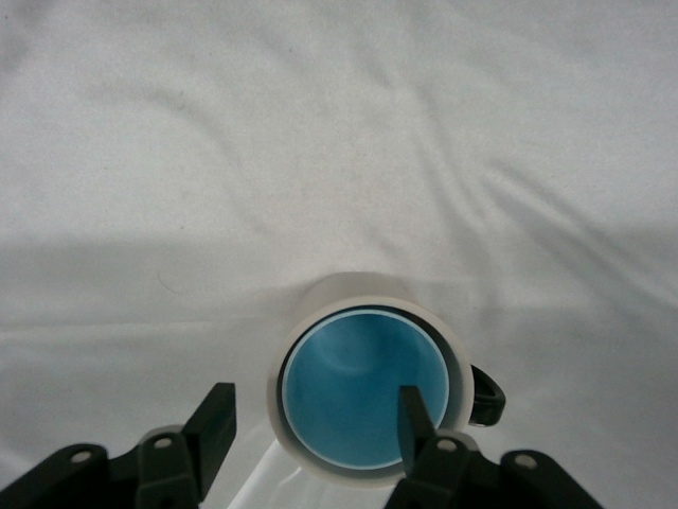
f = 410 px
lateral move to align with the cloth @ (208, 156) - left: 2.8 in
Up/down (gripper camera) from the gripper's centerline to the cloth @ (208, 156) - up
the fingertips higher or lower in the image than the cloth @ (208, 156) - lower
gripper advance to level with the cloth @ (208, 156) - 3.8 in
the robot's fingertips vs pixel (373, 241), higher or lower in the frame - lower
